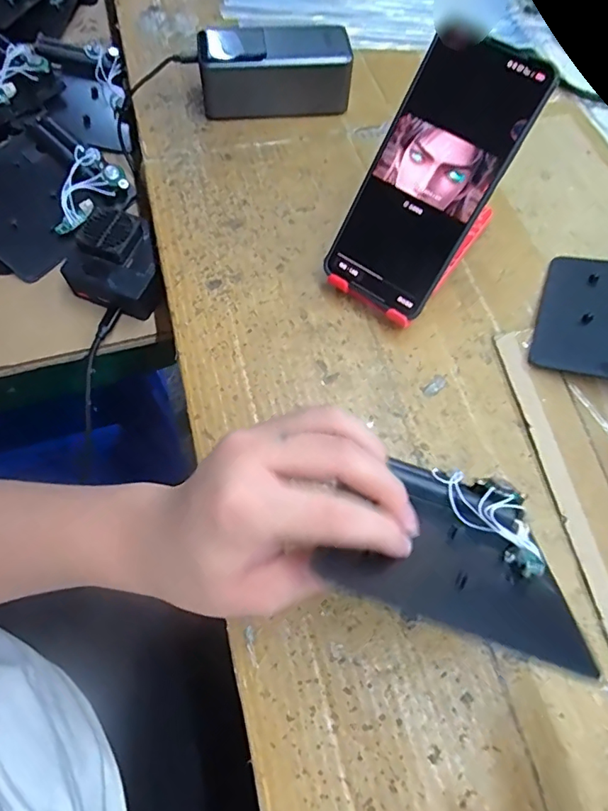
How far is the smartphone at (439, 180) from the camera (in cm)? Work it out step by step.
Edge pixels: (502, 43), (362, 299)
True size across the line of sight: about 18.7 cm
Size in the image = sqrt((502 - 362)^2 + (299 - 43)^2) = 292 px
Focal length: about 500 px
Distance from the camera = focal length * true size / size in the image = 500 * 18.7 / 292 = 32.0 cm
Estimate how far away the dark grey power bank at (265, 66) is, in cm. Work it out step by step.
Edge pixels: (199, 74), (352, 68)
True size across the line of sight: about 13.4 cm
Size in the image = sqrt((352 - 199)^2 + (74 - 68)^2) = 153 px
Distance from the camera = focal length * true size / size in the image = 500 * 13.4 / 153 = 43.8 cm
